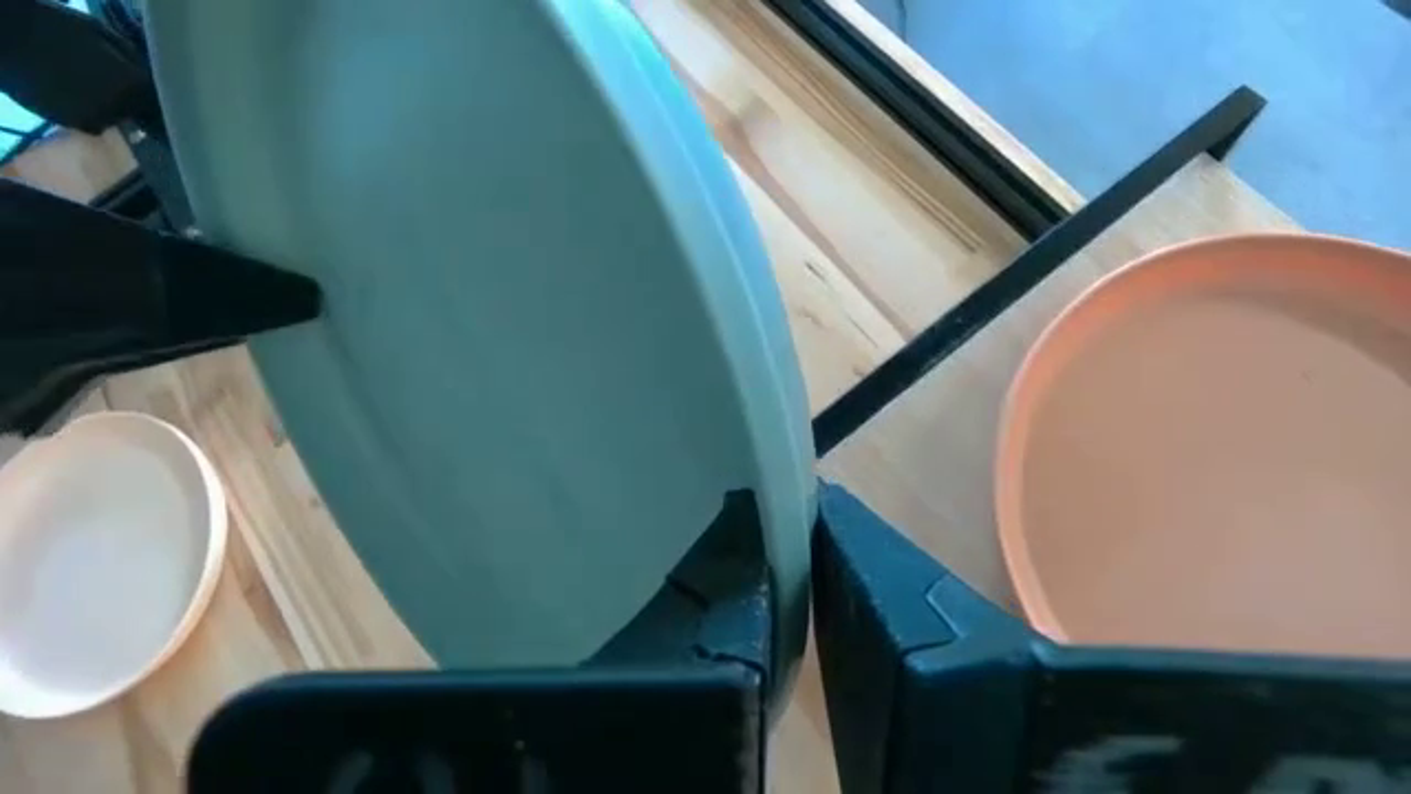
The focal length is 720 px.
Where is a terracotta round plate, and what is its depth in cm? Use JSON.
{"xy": [1202, 506], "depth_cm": 24.2}
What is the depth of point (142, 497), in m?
0.470
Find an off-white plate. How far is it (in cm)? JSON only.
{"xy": [111, 488], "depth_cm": 47.5}
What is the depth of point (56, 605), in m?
0.457
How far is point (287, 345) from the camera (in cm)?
19.8
